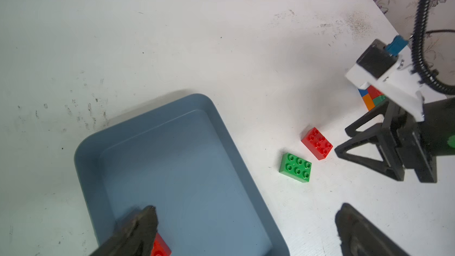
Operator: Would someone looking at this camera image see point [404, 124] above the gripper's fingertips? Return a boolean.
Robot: True.
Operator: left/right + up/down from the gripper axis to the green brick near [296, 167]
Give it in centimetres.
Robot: The sideways and vertical offset from the gripper's axis to the green brick near [296, 167] is 8.0 cm to the right and 13.3 cm down.
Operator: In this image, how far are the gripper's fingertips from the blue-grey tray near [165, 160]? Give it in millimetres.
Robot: The blue-grey tray near [165, 160] is located 229 mm from the end effector's fingertips.
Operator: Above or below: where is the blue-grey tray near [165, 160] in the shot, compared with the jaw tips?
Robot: The blue-grey tray near [165, 160] appears above the jaw tips in the shot.
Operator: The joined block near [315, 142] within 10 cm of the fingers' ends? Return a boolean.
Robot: False
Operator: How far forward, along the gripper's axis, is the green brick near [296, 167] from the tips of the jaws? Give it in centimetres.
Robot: Only counting the approach direction, the green brick near [296, 167] is forward of the fingertip plane by 17.3 cm.
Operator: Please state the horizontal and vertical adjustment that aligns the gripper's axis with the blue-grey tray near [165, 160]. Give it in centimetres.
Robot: The sideways and vertical offset from the gripper's axis to the blue-grey tray near [165, 160] is 12.8 cm to the left and 10.5 cm down.
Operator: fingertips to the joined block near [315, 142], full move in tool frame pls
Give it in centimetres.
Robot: The fingertips will meet the joined block near [315, 142] after a gripper-frame move of 12.4 cm to the right, 11.4 cm down and 21.3 cm forward.
